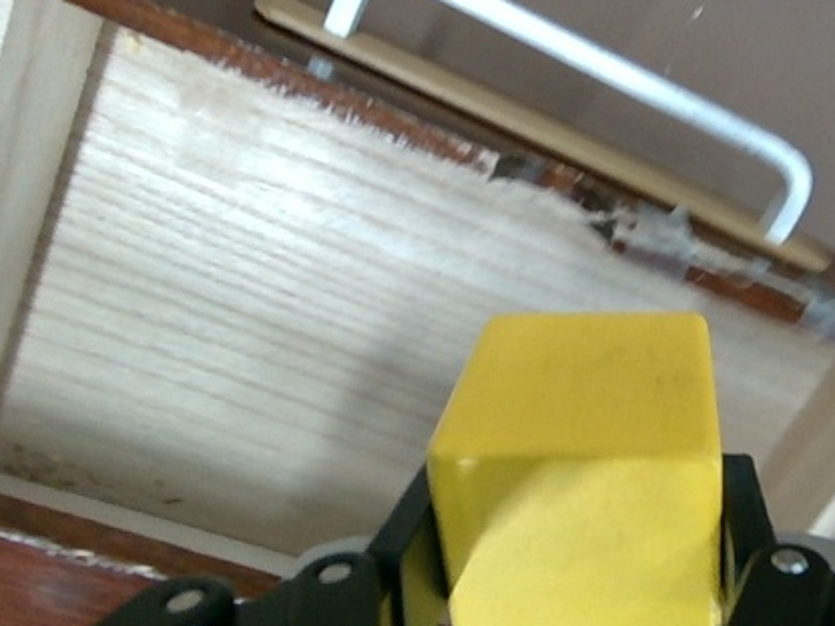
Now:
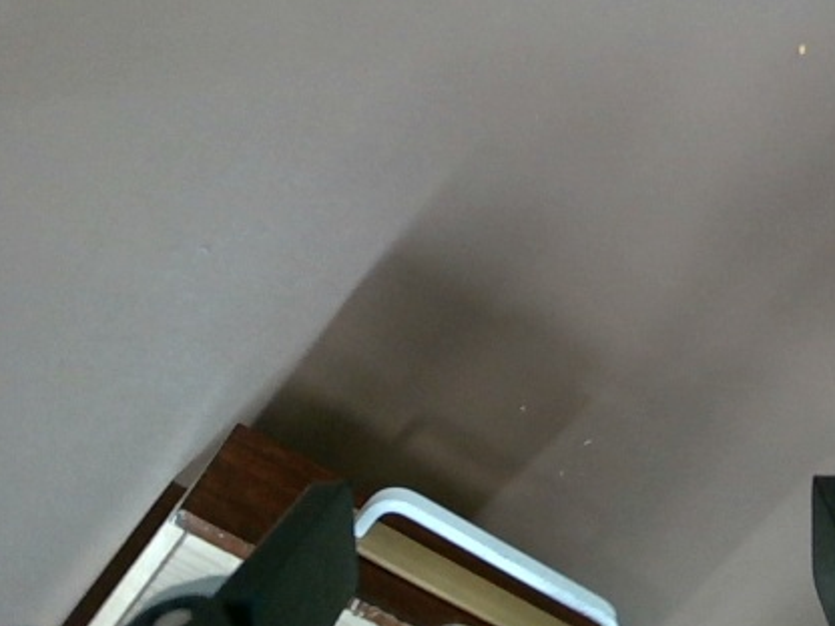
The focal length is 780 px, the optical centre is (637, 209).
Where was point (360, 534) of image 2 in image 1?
[340, 25]
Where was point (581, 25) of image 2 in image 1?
out of view
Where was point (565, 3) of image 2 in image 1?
out of view
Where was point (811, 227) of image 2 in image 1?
out of view
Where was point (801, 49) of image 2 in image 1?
out of view
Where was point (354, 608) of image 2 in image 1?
[337, 106]
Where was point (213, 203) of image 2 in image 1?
out of view
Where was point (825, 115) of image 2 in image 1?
out of view
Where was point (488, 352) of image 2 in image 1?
out of view
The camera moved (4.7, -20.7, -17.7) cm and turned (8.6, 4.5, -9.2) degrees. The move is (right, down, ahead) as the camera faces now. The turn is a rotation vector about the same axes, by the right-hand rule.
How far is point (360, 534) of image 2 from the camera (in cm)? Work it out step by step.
In image 1: (340, 25)
Lens distortion: small
With the camera's turn undone = (340, 25) rotated by (-8.6, -4.5, 9.2) degrees = (302, 91)
Parallax in y = 91 - 534 = -443 px
Pixels from centre = 91 - 209 = -118 px
Depth = (focal length · move down - pixels from centre · move ahead) / parallax = (780 · (-20.7) - (-118) · (-17.7)) / (-443) = (-16146 - 2088.6) / (-443) = -18234.6 / (-443) = 41.2 cm
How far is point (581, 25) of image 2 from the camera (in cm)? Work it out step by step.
In image 1: out of view, so can't triangulate
Depth by eye ≈ 47.9 cm
